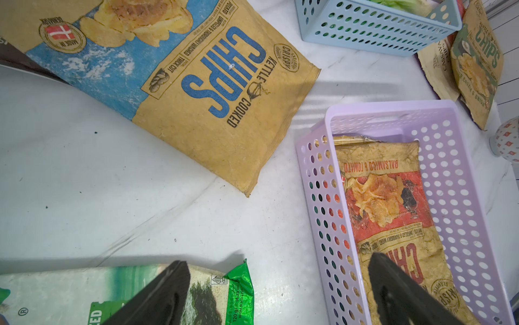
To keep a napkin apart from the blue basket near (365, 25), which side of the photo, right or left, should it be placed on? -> left
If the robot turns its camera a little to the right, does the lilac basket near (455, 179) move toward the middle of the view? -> yes
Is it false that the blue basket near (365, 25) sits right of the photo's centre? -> no
